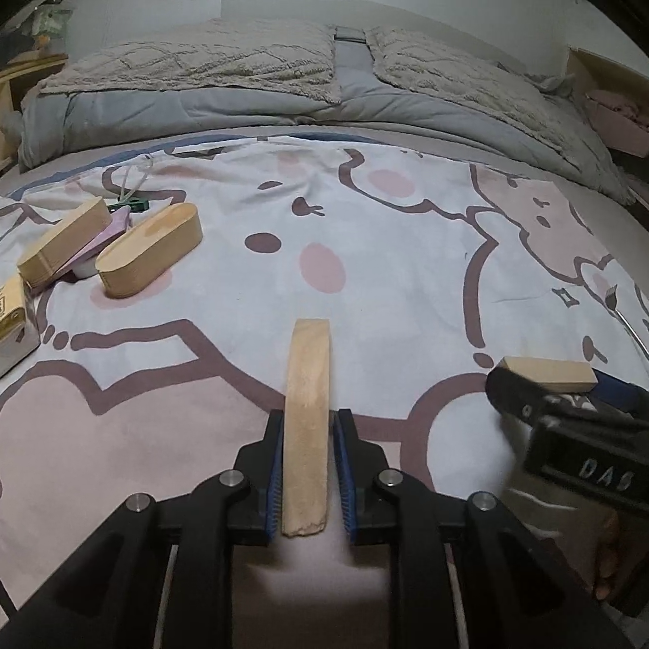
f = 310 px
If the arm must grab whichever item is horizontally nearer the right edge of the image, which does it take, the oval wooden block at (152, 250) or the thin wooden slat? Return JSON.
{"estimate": "the thin wooden slat"}
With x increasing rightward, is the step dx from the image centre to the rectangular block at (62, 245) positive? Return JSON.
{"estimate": "no"}
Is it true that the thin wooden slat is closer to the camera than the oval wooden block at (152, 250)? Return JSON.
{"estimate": "yes"}
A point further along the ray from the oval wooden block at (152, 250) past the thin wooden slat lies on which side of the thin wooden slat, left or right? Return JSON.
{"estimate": "right"}
